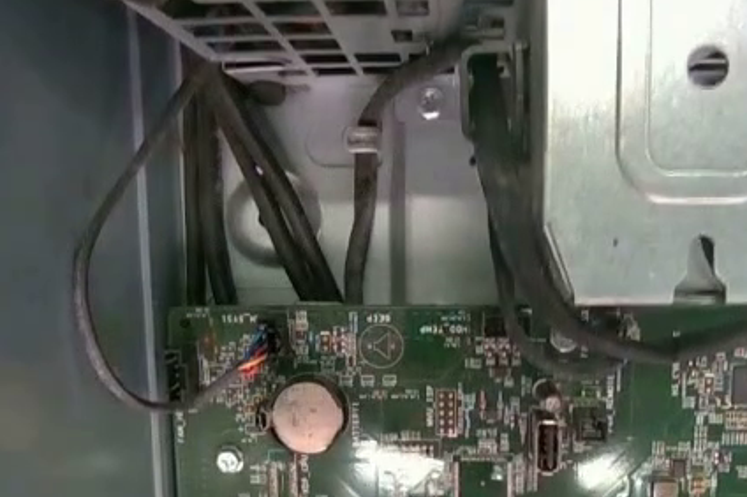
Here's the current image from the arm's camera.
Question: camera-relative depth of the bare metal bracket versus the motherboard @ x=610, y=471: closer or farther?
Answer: closer

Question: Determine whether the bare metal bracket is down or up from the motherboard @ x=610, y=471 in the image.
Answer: up

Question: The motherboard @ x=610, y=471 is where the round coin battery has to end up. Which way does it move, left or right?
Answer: right

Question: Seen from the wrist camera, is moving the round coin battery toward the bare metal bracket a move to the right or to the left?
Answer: right

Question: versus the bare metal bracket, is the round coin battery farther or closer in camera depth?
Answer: farther

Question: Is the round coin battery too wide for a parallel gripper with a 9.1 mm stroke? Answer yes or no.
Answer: yes

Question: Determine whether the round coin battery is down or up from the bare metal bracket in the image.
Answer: down

